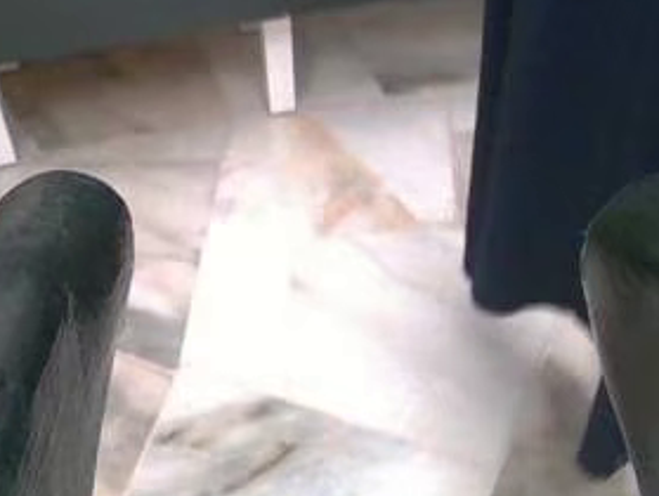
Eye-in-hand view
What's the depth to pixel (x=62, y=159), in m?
1.306 m
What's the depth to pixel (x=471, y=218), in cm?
93.2 cm
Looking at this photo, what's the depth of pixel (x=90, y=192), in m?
0.098 m
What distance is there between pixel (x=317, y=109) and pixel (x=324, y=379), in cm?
48.9 cm
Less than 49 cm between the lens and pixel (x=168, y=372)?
No
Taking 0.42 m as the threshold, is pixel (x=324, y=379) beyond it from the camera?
Yes
